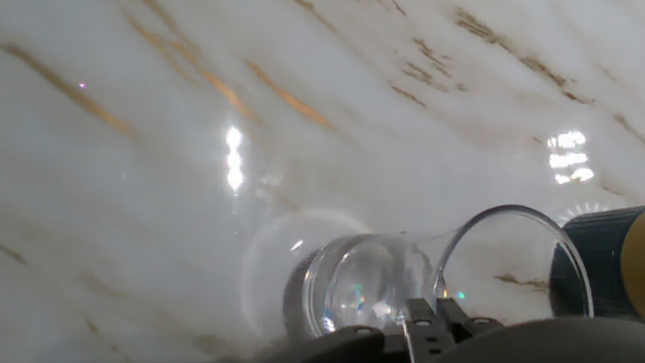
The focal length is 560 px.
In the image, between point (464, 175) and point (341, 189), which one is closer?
point (341, 189)

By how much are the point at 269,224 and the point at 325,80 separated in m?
0.10

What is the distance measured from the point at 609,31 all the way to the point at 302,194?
0.934 feet

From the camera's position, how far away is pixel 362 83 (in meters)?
0.39

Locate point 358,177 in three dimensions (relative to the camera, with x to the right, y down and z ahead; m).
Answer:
(0.025, -0.003, 0.381)

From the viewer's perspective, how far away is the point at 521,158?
414 mm

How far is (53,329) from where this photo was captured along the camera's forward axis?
0.33m

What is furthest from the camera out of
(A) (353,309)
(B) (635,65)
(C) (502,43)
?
(B) (635,65)

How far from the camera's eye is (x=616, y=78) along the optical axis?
444 mm

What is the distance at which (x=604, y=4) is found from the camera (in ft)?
1.48

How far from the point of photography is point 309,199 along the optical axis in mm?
371

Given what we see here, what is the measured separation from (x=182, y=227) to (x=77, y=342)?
0.09 m

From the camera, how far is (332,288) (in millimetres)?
344

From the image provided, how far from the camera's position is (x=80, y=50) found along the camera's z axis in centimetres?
34.6

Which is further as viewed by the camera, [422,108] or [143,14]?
[422,108]

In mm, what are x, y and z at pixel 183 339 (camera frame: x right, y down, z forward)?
(-83, 95, 342)

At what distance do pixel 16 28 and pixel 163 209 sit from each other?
0.14m

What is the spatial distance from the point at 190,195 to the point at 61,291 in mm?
89

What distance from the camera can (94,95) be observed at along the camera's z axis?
345 millimetres

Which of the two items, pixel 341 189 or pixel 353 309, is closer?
pixel 353 309

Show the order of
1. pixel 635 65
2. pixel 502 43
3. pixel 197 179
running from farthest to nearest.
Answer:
pixel 635 65 > pixel 502 43 > pixel 197 179

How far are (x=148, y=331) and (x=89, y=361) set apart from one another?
0.114ft

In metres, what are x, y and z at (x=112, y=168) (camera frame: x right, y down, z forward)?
(-0.126, -0.008, 0.343)
